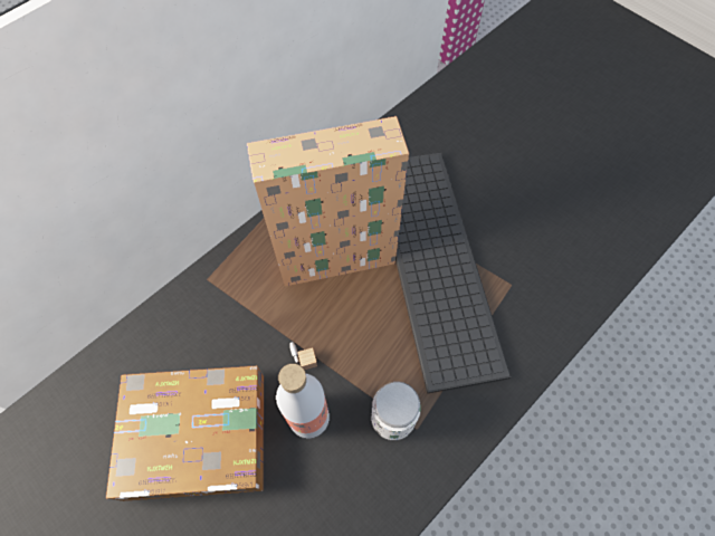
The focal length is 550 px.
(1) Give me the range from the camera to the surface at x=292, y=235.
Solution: 774 millimetres.
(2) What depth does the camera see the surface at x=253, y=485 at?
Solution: 724 millimetres.
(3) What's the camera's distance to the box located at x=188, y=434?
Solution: 753 millimetres.
